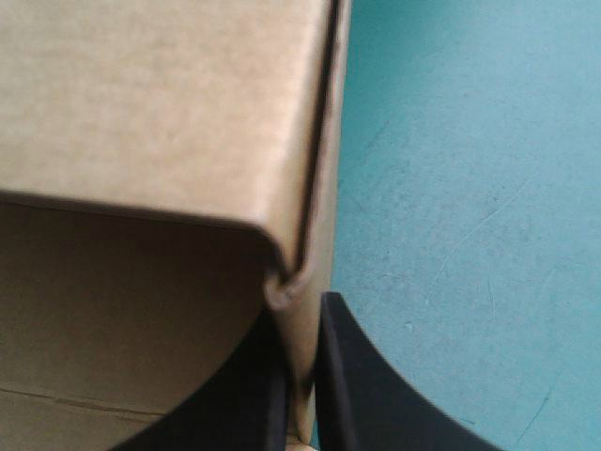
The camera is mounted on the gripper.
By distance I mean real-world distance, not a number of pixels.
- What's the straight distance from pixel x=203, y=435 over to pixel x=517, y=419?
- 20 centimetres
- What's the z-distance of pixel x=528, y=210 from the camera?
- 27 centimetres
- Which has the lower depth value, pixel x=270, y=350 or pixel x=517, y=419?
- pixel x=270, y=350
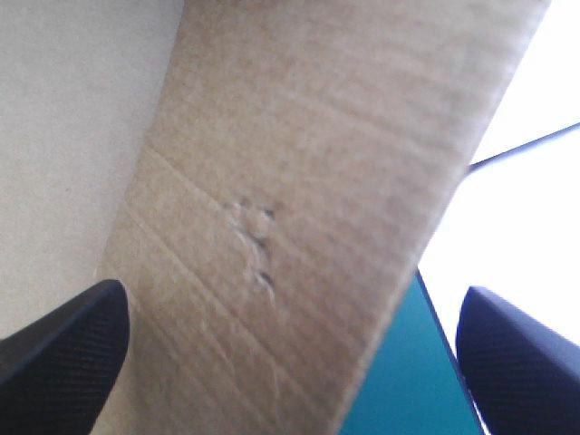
- What's the straight distance from pixel x=38, y=367 over to pixel x=565, y=398?
- 9 centimetres
- What's the z-distance of pixel x=459, y=262 from the camera?
- 22 centimetres
- Which has the lower depth value, pixel x=348, y=167 or pixel x=401, y=410?
- pixel x=348, y=167
